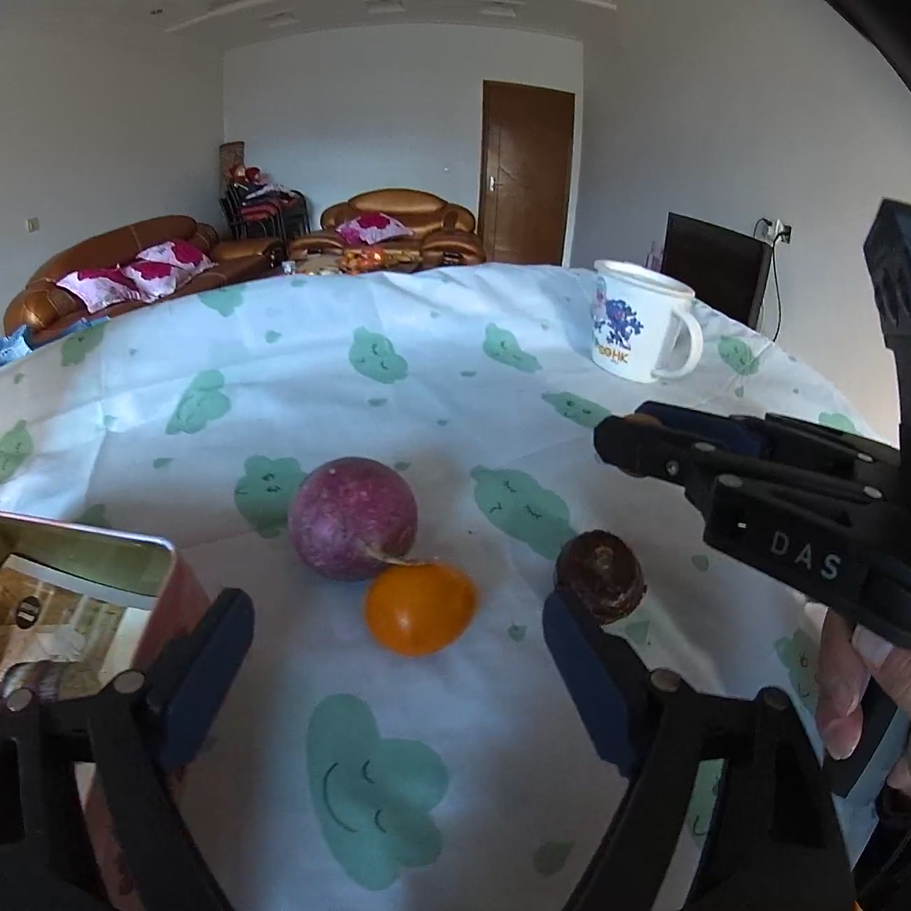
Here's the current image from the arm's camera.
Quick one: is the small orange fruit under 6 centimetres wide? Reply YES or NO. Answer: YES
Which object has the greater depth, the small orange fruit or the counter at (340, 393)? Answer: Between the small orange fruit and the counter, the one lying at greater depth is the counter.
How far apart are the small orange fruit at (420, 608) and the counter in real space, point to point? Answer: The counter lies at a distance from the small orange fruit of about 20 centimetres.
